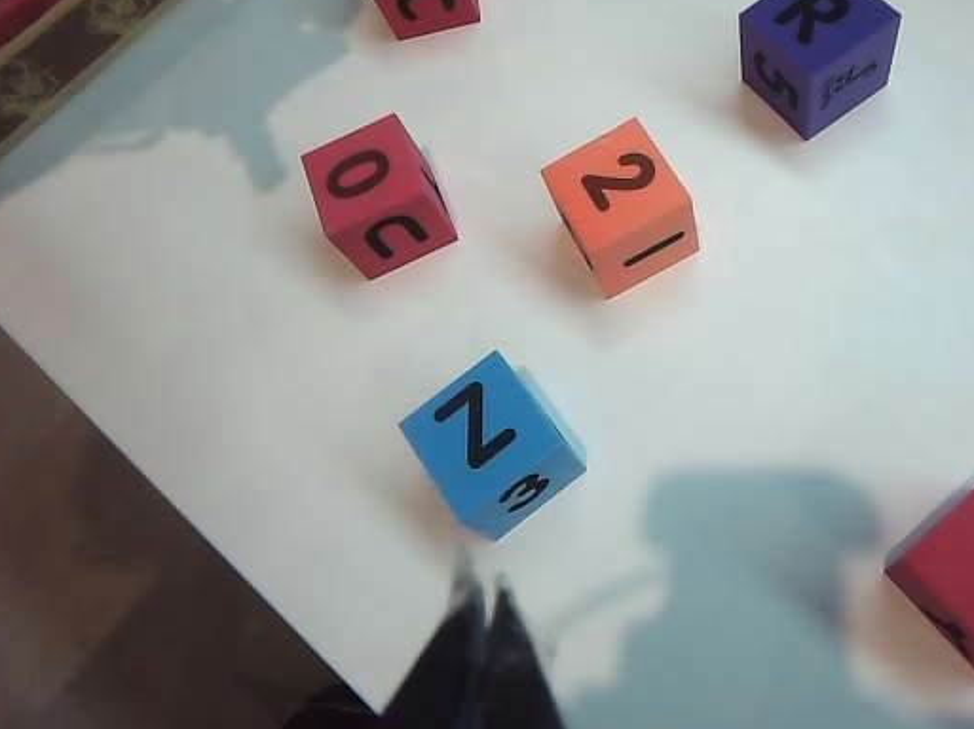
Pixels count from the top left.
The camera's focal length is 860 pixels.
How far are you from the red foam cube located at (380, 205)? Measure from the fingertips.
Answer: 0.318 metres
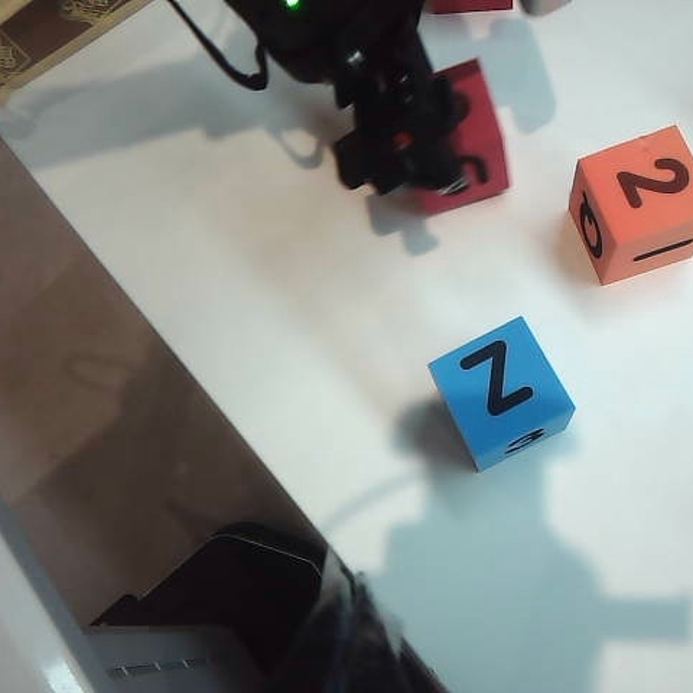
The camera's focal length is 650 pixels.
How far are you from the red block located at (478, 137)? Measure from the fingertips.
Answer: 0.277 metres
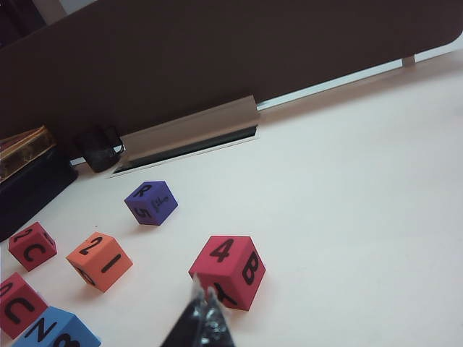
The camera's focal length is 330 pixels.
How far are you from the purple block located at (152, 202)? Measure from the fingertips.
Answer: 0.427 metres
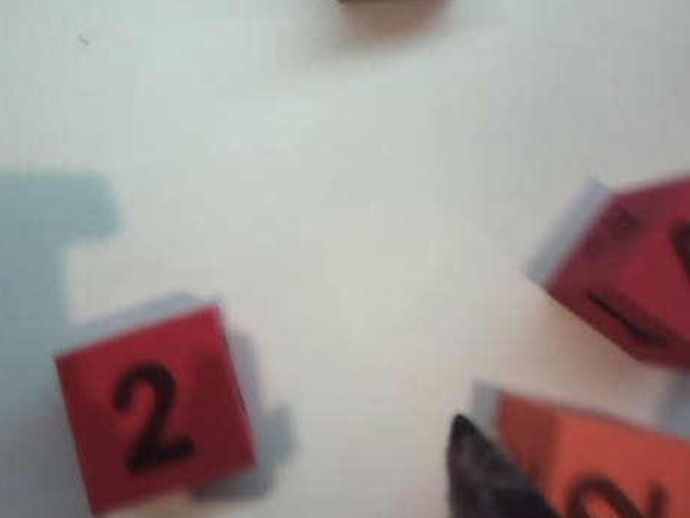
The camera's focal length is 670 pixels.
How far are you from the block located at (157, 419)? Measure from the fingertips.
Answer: 0.120 metres
